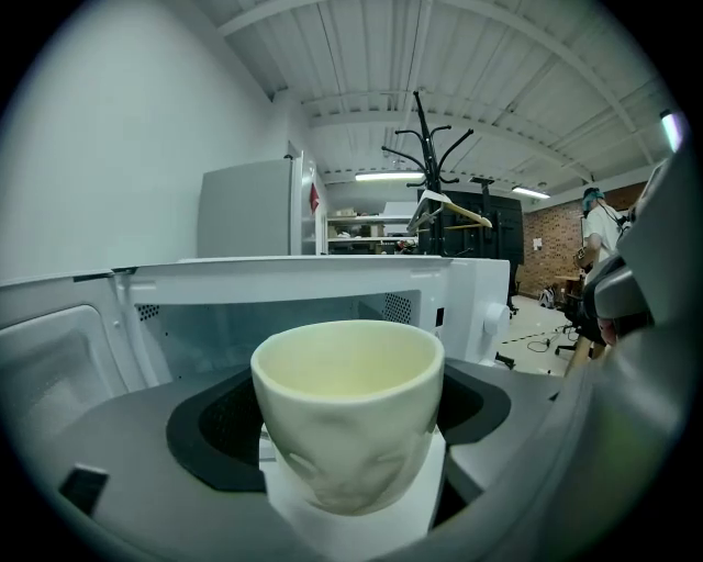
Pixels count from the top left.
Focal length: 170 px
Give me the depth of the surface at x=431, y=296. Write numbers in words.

Seventeen centimetres

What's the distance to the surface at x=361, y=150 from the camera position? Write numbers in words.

Two hundred forty-nine centimetres

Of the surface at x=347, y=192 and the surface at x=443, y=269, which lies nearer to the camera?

The surface at x=443, y=269

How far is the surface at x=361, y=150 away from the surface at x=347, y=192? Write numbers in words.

One hundred eleven centimetres

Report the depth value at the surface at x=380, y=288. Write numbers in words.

Fifteen centimetres

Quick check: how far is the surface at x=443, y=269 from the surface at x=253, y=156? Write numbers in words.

One hundred sixty centimetres

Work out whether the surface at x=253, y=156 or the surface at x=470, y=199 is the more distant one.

The surface at x=470, y=199

